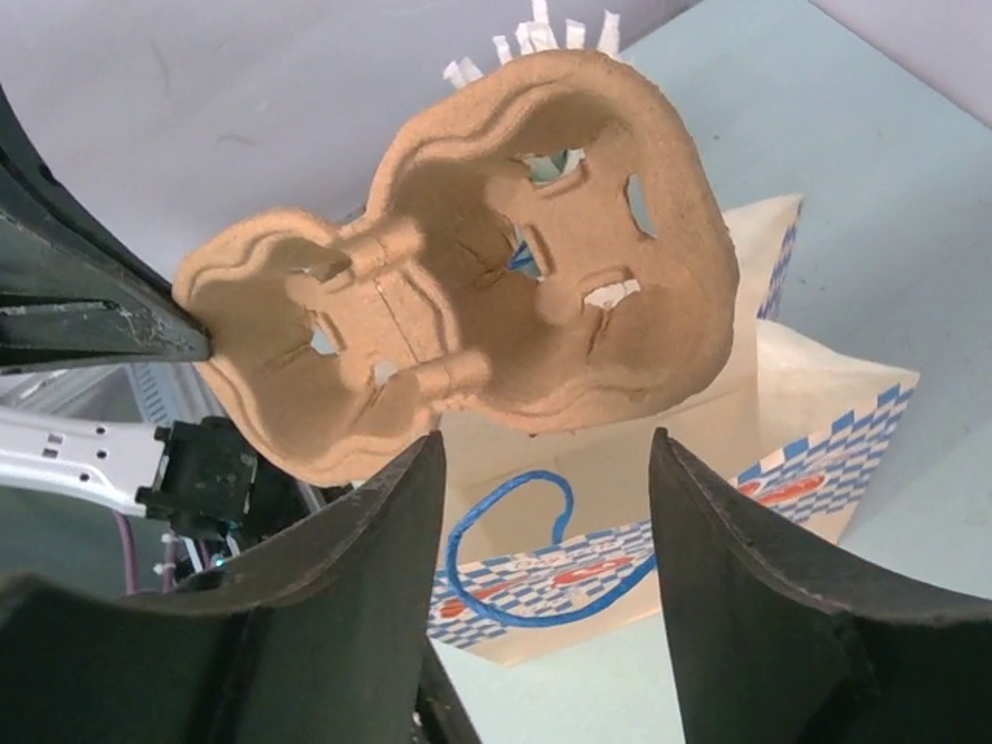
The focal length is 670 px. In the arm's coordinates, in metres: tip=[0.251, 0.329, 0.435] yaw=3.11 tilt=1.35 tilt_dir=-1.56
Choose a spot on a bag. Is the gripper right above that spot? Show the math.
Bag: pixel (791, 422)
Where the gripper would land: (651, 628)
Error right in the image ≈ 0.079 m
Error up in the image ≈ 0.057 m
Image right, in the arm's axes = (cos(yaw), sin(yaw)) = (cos(3.11), sin(3.11)) = (-1.000, 0.032)
Image up, in the arm's axes = (-sin(yaw), cos(yaw)) = (-0.032, -1.000)
Move = error right * image right + error up * image up = 0.079 * (-1.000, 0.032) + 0.057 * (-0.032, -1.000) = (-0.081, -0.054) m
Target = tip + move = (0.251, 0.329) + (-0.081, -0.054) = (0.170, 0.275) m
Length of the move = sqrt((-0.081)^2 + (-0.054)^2) = 0.097 m
Lined up (within 0.02 m)? 0.097 >= 0.02, so no
